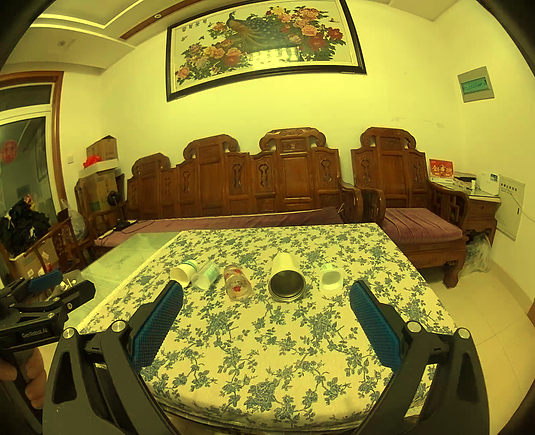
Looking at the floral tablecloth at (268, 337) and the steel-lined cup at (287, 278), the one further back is the steel-lined cup.
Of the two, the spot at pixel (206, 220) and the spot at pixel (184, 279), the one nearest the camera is the spot at pixel (184, 279).
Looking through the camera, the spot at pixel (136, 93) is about 62.1 inches away.
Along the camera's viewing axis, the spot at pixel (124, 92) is 62.5 inches out.
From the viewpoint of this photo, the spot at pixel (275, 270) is 18.9 inches away.
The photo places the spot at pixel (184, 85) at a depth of 58.6 inches.
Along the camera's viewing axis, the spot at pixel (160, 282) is 23.7 inches out.
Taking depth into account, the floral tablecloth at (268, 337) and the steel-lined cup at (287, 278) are 6.6 inches apart.
